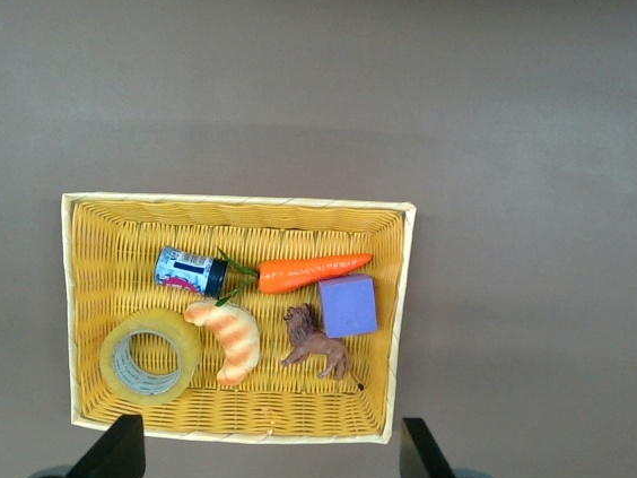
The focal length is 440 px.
side-to-side offset of the tape located at <138, 385> from fingertips
left 19.4 cm

Question for the scene: gripper goes 20 cm ahead in its facing direction — is the tape located at <138, 385> still beyond it?
yep

